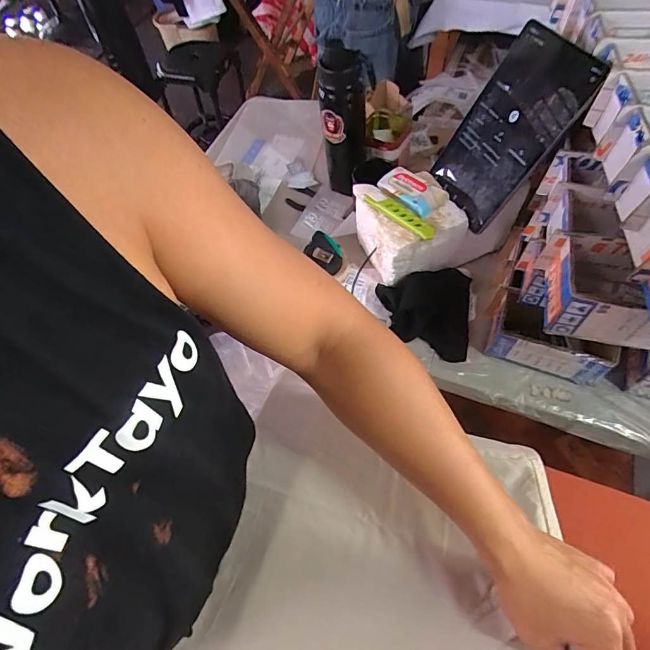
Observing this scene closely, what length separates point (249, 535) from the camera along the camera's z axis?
435 millimetres

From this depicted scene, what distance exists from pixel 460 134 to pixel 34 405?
0.727m

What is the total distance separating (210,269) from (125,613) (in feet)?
0.719

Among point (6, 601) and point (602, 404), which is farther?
point (602, 404)

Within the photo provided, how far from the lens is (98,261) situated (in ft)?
0.640

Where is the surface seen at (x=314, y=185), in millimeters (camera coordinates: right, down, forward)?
(-22, -292, 871)

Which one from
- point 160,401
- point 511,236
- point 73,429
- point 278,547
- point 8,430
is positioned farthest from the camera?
point 511,236

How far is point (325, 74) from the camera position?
0.662 metres

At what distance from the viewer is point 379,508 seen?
1.408 ft

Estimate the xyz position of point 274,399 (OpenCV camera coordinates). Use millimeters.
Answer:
(-63, 93, 515)

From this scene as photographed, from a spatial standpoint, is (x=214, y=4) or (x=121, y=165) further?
(x=214, y=4)

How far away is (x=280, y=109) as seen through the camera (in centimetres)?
100.7

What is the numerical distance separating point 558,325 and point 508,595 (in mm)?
290

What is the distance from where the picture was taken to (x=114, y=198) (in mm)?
206

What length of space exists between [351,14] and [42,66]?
42.57 inches

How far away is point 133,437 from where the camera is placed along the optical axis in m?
0.219

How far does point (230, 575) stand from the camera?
41.8cm

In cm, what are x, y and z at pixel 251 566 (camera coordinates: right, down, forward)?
(-7.3, 24.3, 41.8)

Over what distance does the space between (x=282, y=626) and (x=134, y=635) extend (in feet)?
0.513

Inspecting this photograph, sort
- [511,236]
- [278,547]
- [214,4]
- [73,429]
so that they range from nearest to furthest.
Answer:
1. [73,429]
2. [278,547]
3. [511,236]
4. [214,4]

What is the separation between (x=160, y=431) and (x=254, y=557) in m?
0.258

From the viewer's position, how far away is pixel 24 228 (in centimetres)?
17.4

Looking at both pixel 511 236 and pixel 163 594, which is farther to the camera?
pixel 511 236
